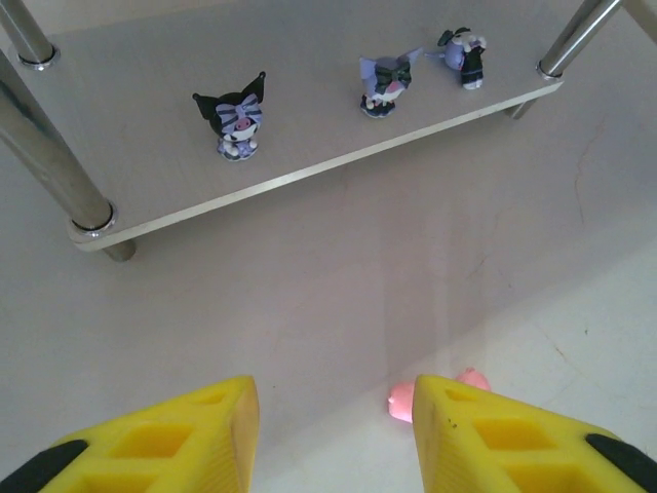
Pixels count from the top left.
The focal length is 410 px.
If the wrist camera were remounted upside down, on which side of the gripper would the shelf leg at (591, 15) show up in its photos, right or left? left
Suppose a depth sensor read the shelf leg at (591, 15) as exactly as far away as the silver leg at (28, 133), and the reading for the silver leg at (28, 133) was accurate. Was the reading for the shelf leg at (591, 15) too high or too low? too low
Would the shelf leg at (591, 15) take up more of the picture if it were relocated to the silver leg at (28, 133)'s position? yes
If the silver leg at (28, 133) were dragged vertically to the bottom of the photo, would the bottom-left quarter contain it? yes
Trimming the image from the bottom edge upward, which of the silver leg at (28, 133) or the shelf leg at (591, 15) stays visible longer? the shelf leg
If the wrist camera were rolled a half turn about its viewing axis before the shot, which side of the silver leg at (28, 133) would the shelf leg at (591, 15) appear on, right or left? left
